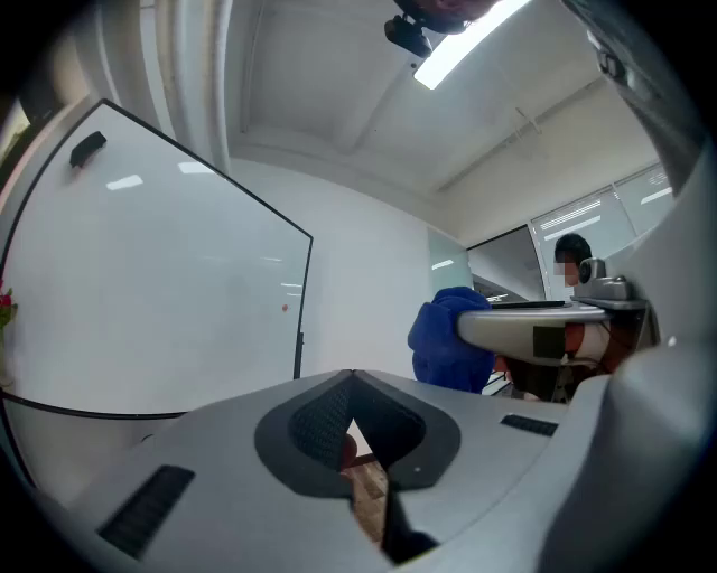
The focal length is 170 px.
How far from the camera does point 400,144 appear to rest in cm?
186.2

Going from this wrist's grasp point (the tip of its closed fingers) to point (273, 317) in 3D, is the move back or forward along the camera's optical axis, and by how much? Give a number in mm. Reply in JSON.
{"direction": "forward", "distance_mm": 641}

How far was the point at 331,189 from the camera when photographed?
1.483 metres

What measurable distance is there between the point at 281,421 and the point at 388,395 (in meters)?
0.048

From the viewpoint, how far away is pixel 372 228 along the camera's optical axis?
1.579m

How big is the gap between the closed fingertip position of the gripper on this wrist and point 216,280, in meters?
0.681

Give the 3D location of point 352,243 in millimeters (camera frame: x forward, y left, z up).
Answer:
(1453, 55, 393)

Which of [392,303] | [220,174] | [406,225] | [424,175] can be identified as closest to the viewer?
[220,174]

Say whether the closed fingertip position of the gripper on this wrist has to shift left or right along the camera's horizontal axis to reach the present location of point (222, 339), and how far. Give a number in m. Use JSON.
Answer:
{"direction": "left", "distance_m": 0.521}

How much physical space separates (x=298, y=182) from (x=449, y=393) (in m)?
1.748

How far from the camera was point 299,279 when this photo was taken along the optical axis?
92.3cm

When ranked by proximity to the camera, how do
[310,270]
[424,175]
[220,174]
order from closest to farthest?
[220,174] < [310,270] < [424,175]

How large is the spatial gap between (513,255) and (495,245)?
67.1 centimetres

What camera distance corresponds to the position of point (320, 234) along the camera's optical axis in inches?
52.97

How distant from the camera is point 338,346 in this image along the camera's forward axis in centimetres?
123.3

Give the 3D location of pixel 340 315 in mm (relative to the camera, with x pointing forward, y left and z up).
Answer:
(1285, 143, -208)

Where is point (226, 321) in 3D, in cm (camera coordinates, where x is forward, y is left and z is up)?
(54.8, 50.5, -13.0)

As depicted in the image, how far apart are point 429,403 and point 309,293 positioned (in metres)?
1.220

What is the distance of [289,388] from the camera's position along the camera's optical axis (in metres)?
0.075

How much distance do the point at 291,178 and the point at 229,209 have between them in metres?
1.050

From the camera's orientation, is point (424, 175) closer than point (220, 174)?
No

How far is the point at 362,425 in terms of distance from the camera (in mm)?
87

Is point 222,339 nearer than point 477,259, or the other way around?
point 222,339

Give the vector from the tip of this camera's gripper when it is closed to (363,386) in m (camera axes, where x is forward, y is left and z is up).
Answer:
(-0.023, 0.005, -0.002)

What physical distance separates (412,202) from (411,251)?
3.152 ft

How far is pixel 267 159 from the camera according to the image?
1.381 m

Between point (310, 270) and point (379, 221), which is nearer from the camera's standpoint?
point (310, 270)
